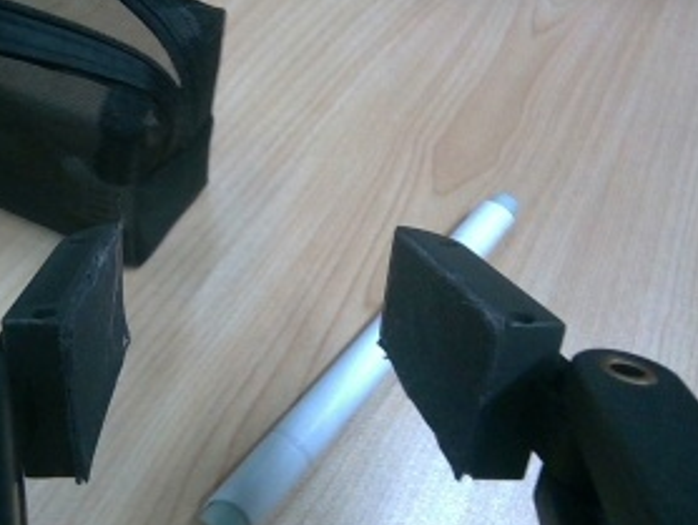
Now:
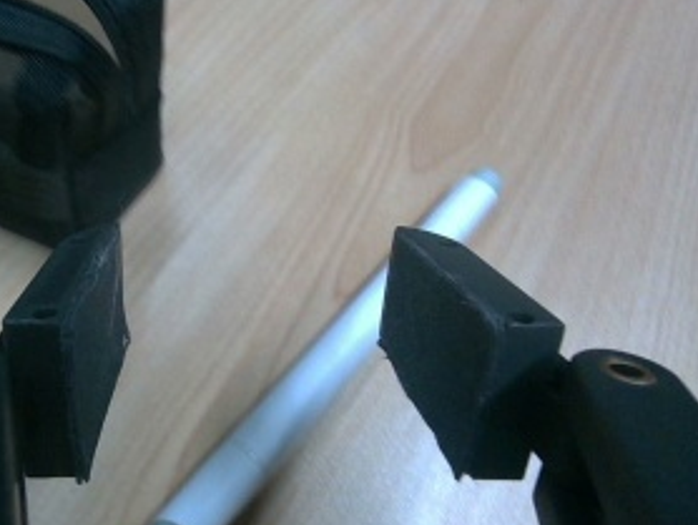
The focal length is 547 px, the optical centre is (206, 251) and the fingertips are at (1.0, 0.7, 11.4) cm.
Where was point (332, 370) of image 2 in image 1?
[365, 372]
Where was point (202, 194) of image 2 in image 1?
[243, 210]
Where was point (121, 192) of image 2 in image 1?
[174, 206]
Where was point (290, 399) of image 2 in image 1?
[328, 396]
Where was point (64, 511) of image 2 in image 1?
[124, 491]
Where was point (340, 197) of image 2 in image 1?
[369, 215]
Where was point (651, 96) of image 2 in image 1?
[655, 130]
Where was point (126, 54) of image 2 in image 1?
[189, 83]
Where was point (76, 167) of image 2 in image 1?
[144, 183]
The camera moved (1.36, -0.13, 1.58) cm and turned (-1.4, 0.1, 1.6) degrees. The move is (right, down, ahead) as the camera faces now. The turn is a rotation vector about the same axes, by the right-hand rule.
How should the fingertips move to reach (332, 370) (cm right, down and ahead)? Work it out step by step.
In image 1: (365, 372)
Lens distortion: small
Without the rotation = (365, 372) rotated by (1.4, -0.1, -1.6) degrees = (366, 354)
Shift in x = 366 - 332 = 34 px
Pixels from centre = 366 - 206 = 160 px
Depth = (focal length * move right - pixels from centre * move ahead) / shift = (547 * 1.36 - 160 * 1.58) / 34 = (743.92 - 252.8) / 34 = 491.12 / 34 = 14.4 cm
Right of the camera = (x - centre x) * depth / focal length = (332 - 206) * 14.4 / 547 = 3.3 cm
Down from the camera = (y - centre y) * depth / focal length = (370 - 251) * 14.4 / 547 = 3.1 cm
From the fingertips = (right, down, depth) - fingertips = (3.3, 3.1, 14.4) - (1.0, 0.7, 11.4) = (2.3, 2.4, 3.0) cm
If I closed now, would that point be between the fingertips? no
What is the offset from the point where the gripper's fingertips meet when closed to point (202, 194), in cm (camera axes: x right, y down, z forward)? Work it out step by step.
In image 1: (243, 210)
Lens distortion: small
Without the rotation = (243, 210) rotated by (1.4, -0.1, -1.6) degrees = (241, 196)
Shift in x = 241 - 202 = 39 px
Pixels from centre = 241 - 206 = 35 px
Depth = (focal length * move right - pixels from centre * move ahead) / shift = (547 * 1.36 - 35 * 1.58) / 39 = (743.92 - 55.3) / 39 = 688.62 / 39 = 17.7 cm
Right of the camera = (x - centre x) * depth / focal length = (202 - 206) * 17.7 / 547 = -0.1 cm
Down from the camera = (y - centre y) * depth / focal length = (194 - 251) * 17.7 / 547 = -1.8 cm
From the fingertips = (right, down, depth) - fingertips = (-0.1, -1.8, 17.7) - (1.0, 0.7, 11.4) = (-1.1, -2.5, 6.3) cm
If I closed now, would that point be between the fingertips? no
